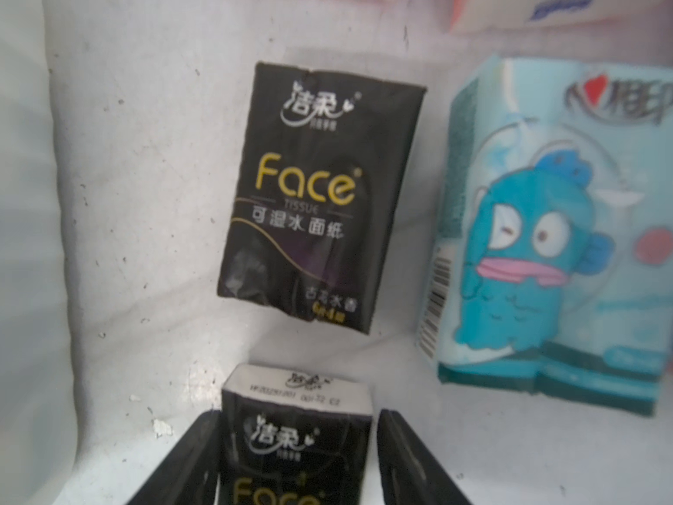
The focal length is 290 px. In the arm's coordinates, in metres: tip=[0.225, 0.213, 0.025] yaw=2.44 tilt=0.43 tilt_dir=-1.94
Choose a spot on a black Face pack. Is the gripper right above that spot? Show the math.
Black Face pack: pixel (296, 451)
Going straight down, the gripper lands at: (303, 427)
Gap right in the picture ~ 0.000 m
Gap up in the picture ~ 0.000 m
Picture right, in the arm's axes = (cos(yaw), sin(yaw)) = (cos(2.44), sin(2.44)) = (-0.764, 0.645)
Picture up, in the arm's axes = (-sin(yaw), cos(yaw)) = (-0.645, -0.764)
Move = gap right * picture right + gap up * picture up = 0.000 * (-0.764, 0.645) + 0.000 * (-0.645, -0.764) = (0.000, 0.000) m
Target = tip + move = (0.225, 0.213) + (0.000, 0.000) = (0.225, 0.213) m
Length of the move = sqrt(0.000**2 + 0.000**2) = 0.000 m
Lined up (within 0.02 m)? 0.000 < 0.02, so yes
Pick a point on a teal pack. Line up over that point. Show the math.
Teal pack: pixel (562, 235)
Going straight down, the gripper lands at: (303, 427)
Gap right in the picture ~ 0.060 m
Gap up in the picture ~ 0.058 m
Picture right, in the arm's axes = (cos(yaw), sin(yaw)) = (cos(2.44), sin(2.44)) = (-0.764, 0.645)
Picture up, in the arm's axes = (-sin(yaw), cos(yaw)) = (-0.645, -0.764)
Move = gap right * picture right + gap up * picture up = 0.060 * (-0.764, 0.645) + 0.058 * (-0.645, -0.764) = (-0.083, -0.006) m
Target = tip + move = (0.225, 0.213) + (-0.083, -0.006) = (0.142, 0.207) m
Length of the move = sqrt((-0.083)**2 + (-0.006)**2) = 0.083 m
Lined up before the move (within 0.02 m)? 0.083 >= 0.02, so no
